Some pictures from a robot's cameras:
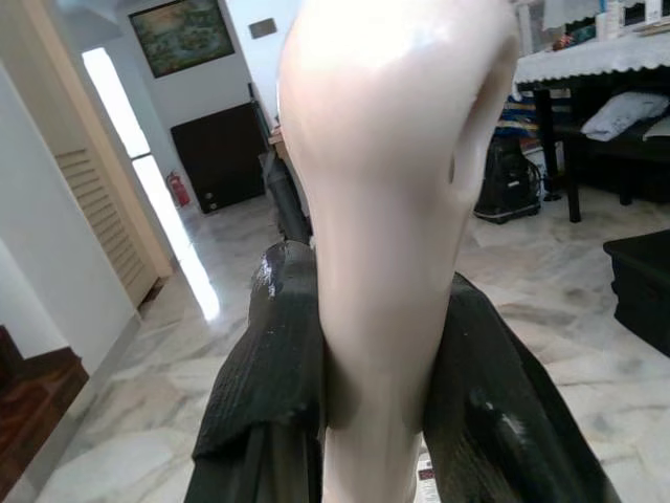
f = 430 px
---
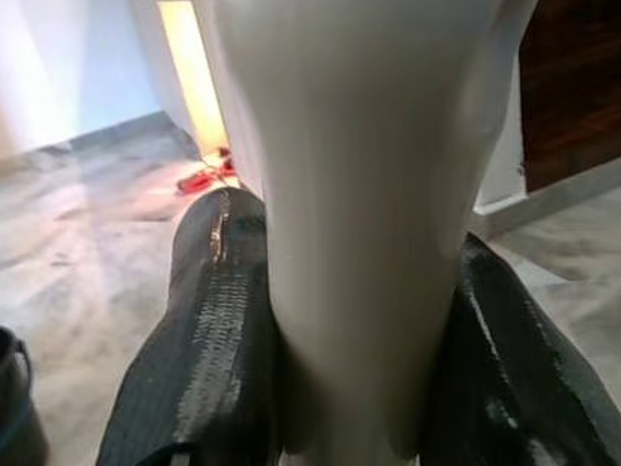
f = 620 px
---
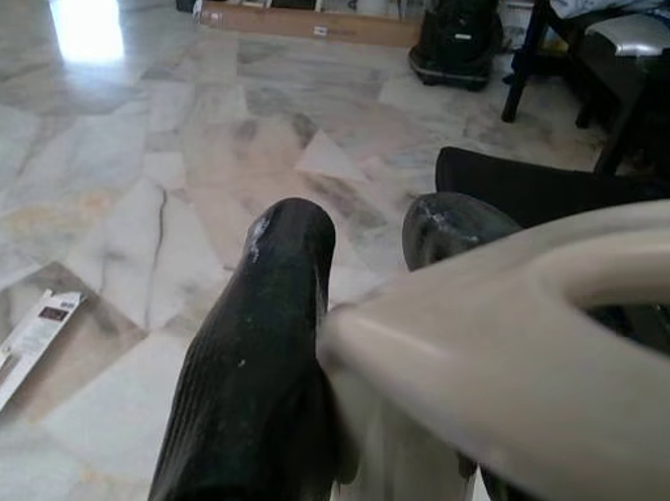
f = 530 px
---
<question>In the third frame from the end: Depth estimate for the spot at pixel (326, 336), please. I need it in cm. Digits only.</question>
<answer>6.7</answer>
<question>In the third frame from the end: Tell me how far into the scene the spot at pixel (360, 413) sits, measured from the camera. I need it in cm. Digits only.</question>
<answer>7.4</answer>
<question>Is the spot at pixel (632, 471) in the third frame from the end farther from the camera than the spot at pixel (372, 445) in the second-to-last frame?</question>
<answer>Yes.</answer>
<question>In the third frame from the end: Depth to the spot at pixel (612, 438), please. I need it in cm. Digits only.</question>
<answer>96.1</answer>
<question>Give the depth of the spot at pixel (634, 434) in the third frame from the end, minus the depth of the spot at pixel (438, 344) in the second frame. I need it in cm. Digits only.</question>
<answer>88.9</answer>
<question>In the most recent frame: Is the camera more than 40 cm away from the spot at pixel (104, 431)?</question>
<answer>Yes.</answer>
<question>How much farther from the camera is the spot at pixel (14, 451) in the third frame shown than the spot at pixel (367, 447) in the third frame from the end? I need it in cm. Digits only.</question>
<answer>75.2</answer>
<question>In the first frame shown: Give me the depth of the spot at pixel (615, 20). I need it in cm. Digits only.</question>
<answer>153.0</answer>
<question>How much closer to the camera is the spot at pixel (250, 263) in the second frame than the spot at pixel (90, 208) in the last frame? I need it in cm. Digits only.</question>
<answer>121.3</answer>
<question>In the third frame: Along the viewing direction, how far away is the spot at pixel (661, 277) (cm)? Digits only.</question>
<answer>9.6</answer>
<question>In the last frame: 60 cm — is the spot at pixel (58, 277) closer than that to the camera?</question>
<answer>No.</answer>
